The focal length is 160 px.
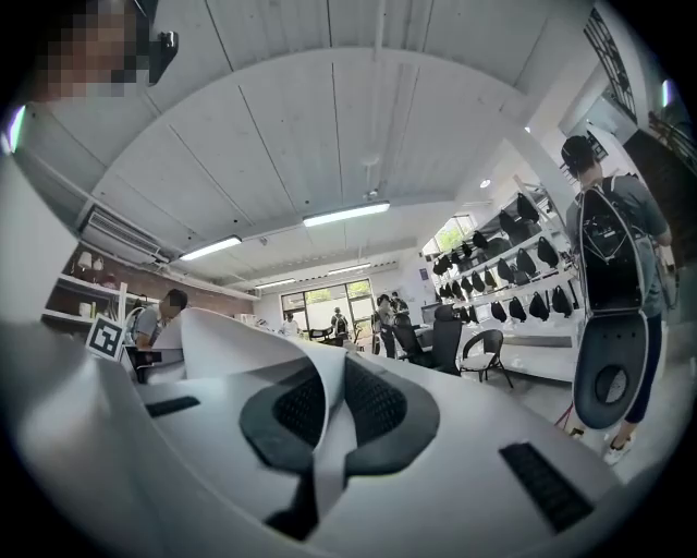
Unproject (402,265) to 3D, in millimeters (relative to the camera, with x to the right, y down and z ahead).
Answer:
(1916, -257, 5555)

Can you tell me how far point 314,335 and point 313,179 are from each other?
195.1cm

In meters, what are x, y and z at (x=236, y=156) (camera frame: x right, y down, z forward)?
(-1.125, -1.185, 1.275)

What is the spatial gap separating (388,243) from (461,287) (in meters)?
2.407

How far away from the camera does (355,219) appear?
2.867 meters

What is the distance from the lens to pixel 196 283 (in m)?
3.071

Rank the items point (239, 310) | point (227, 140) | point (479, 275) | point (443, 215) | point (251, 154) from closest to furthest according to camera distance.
point (227, 140)
point (251, 154)
point (479, 275)
point (443, 215)
point (239, 310)

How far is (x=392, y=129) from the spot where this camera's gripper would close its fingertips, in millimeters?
2028

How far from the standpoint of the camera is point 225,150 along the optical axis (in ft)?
3.852

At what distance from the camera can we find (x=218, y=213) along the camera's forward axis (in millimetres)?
1904

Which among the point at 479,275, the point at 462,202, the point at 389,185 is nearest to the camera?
the point at 479,275

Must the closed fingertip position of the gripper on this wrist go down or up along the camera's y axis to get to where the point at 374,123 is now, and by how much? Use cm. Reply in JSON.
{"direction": "up", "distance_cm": 148.6}

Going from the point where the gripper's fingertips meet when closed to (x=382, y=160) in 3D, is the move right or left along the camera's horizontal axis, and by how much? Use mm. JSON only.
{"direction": "right", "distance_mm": 436}

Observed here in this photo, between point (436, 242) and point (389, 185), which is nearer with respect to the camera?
point (389, 185)

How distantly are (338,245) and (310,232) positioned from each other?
2.866 feet

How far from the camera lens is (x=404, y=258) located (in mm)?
5456

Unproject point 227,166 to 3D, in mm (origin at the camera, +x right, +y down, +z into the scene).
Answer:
(-1281, -1135, 1333)

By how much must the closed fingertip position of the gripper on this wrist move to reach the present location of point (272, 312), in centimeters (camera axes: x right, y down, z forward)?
(-250.9, 128.1, 507.7)

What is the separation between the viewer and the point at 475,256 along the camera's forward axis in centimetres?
190.8

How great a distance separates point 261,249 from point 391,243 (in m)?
3.099

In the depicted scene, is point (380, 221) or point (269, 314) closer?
point (380, 221)

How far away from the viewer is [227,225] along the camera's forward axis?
2.186 metres

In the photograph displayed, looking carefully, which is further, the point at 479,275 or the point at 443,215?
the point at 443,215

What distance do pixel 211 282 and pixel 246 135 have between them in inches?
178.37

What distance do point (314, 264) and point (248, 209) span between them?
2.329 m

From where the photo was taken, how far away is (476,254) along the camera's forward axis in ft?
6.188

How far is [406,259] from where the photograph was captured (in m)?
5.511
